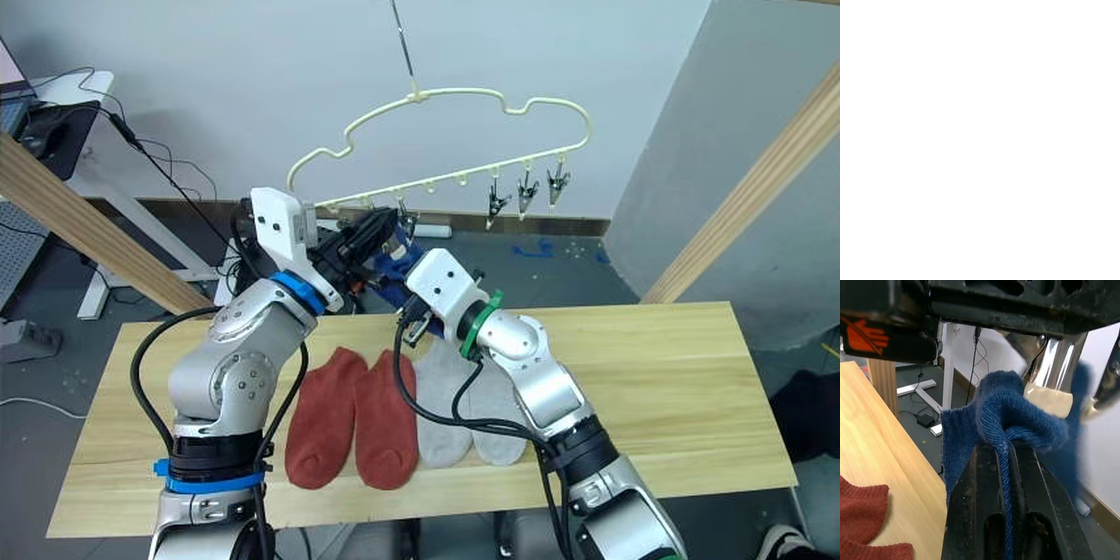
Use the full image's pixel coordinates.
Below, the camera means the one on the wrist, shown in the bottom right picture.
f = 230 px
Is the separation between the surface at (895, 497) and the camera under 16 centimetres? Yes or no?
Answer:
no
Is the separation between the metal clip at (1049, 381) and the camera under 5 centimetres? Yes or no?
Answer:
no
Is the separation between the blue sock at (1017, 413) and the camera under 13 centimetres? Yes or no?
Answer:
yes
Is the separation between the surface at (1000, 394) and the camera under 20 centimetres? Yes or no?
Answer:
yes
Is the separation between the surface at (922, 508) and the camera under 40 centimetres? Yes or no?
Answer:
yes
Is the separation between the surface at (851, 516) and the camera under 40 centimetres? Yes or no?
Answer:
yes
From this vantage point, how far off is the surface at (878, 375)? Roughly is fine. Spell it out.
Answer:
forty-six centimetres
Find the real distance, not the image one, between the metal clip at (1049, 381) and the surface at (895, 497). Roughly is fine. Spell it out.
Answer:
twenty-four centimetres
